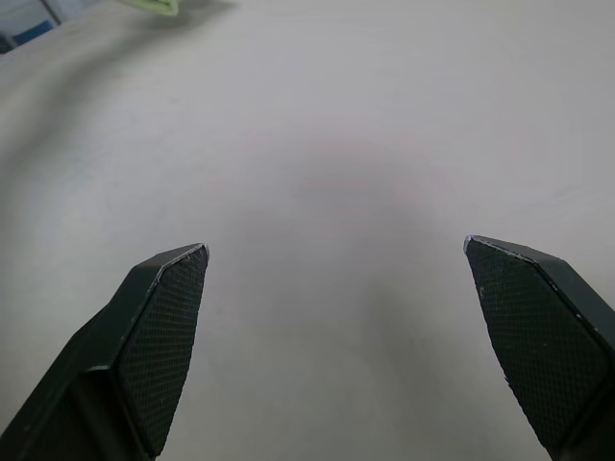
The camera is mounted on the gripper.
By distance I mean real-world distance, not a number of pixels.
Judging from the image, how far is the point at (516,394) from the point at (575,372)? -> 1.9 cm
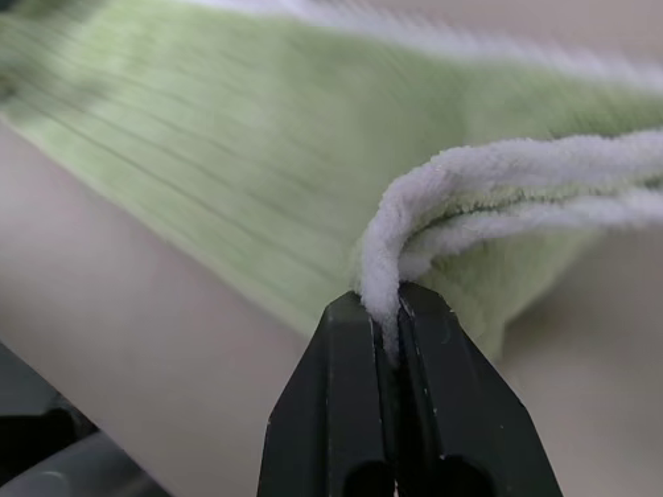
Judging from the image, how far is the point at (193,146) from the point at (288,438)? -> 18.5 cm
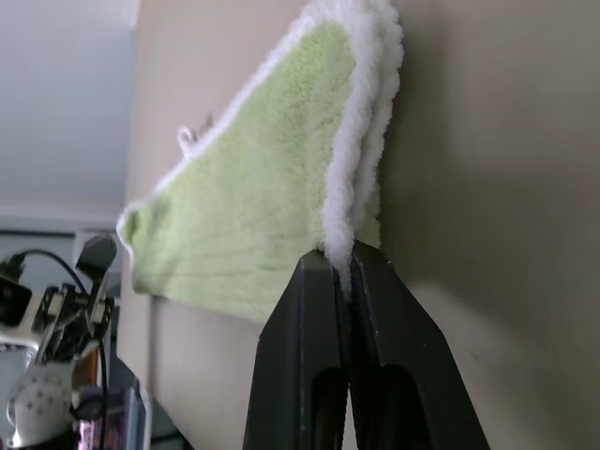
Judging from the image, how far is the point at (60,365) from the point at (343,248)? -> 39.0 cm
